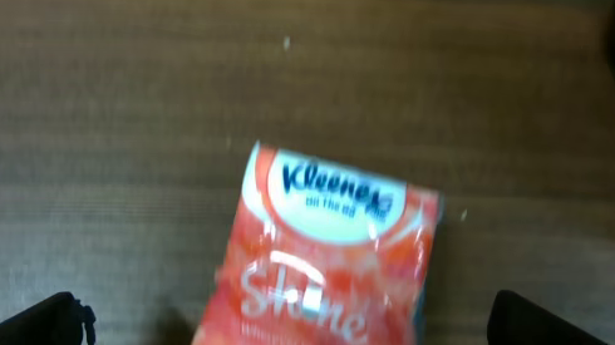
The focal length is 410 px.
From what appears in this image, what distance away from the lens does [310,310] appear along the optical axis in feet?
0.318

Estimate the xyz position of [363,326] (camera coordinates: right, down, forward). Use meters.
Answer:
(0.013, 0.036, 0.096)

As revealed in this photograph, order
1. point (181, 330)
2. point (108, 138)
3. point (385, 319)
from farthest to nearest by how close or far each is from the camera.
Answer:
1. point (108, 138)
2. point (181, 330)
3. point (385, 319)

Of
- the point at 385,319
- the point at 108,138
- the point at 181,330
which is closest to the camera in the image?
the point at 385,319

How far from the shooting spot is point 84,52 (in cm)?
16.4

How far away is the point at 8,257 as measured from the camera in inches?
5.05

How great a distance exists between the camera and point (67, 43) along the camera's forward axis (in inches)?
6.51

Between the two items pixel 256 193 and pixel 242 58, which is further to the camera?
pixel 242 58

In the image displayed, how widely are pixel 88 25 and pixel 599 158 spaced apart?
8.40 inches

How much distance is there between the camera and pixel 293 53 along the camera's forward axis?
0.170 metres

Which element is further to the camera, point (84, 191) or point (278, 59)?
point (278, 59)

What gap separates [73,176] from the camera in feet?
0.463

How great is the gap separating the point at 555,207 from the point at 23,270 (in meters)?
0.184

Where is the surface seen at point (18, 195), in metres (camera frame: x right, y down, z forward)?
(-0.102, 0.008, 0.137)

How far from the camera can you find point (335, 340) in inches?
3.70

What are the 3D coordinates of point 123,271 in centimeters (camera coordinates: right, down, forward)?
(-6.0, 3.2, 12.9)

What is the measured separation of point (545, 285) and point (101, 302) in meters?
0.144

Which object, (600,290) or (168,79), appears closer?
(600,290)

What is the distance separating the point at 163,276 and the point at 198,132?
54mm

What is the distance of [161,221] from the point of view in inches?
5.39

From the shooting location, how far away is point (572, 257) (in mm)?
142

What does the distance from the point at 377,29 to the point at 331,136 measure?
58 millimetres

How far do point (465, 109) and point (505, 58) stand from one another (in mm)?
34
